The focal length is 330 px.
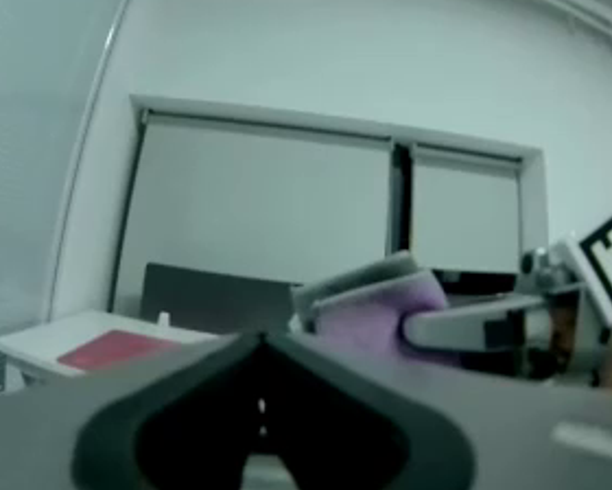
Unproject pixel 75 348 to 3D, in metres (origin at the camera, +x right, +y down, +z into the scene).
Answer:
(-0.694, 0.358, 0.881)

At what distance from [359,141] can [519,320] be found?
1660 millimetres

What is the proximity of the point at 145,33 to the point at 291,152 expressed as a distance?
3.501 feet

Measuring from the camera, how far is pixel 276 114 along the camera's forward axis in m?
1.578

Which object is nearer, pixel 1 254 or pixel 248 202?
pixel 1 254

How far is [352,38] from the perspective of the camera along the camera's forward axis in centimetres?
161.2

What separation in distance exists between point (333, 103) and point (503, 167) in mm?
1176

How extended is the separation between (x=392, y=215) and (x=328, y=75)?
2.663 ft

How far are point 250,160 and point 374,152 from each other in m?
0.681

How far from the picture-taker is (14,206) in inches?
31.60

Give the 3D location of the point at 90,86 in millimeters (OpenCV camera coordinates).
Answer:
(-890, -639, 1073)

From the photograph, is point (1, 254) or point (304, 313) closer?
point (304, 313)

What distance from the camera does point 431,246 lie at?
1806 mm

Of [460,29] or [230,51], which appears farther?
[460,29]

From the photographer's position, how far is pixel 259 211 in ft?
5.368

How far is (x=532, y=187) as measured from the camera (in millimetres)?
1831

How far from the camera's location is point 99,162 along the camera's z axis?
1263 millimetres

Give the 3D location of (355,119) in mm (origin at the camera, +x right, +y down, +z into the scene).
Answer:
(261, -619, 1581)

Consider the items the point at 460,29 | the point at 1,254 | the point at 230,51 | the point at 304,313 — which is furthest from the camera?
the point at 460,29

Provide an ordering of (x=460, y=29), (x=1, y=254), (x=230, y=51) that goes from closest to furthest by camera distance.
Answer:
1. (x=1, y=254)
2. (x=230, y=51)
3. (x=460, y=29)

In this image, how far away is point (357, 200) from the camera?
5.655 ft

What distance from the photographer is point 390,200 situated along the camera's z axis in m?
1.754

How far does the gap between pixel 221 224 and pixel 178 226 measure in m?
0.222
